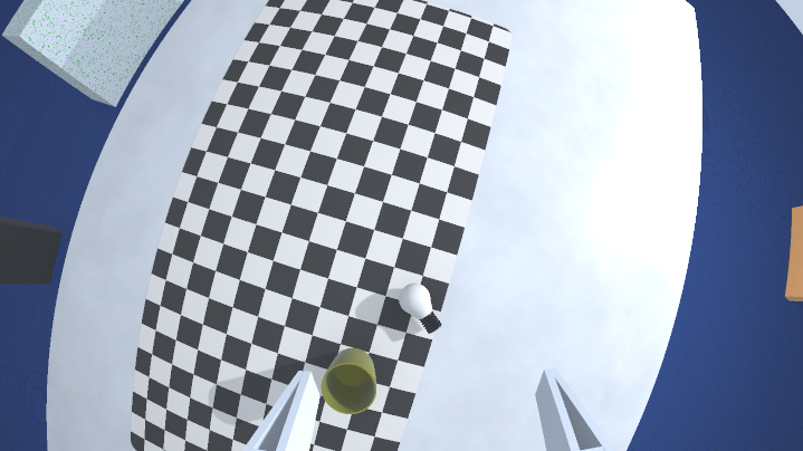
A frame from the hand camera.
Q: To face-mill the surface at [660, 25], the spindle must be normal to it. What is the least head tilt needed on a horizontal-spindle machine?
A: 90°
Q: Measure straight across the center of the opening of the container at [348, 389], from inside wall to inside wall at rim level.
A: 0.04 m
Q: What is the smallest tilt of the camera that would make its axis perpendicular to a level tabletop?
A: 9°
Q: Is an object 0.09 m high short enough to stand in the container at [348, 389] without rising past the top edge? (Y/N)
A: N
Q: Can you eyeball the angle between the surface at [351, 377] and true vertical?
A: 90°
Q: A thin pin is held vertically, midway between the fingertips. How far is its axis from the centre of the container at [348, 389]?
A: 0.06 m
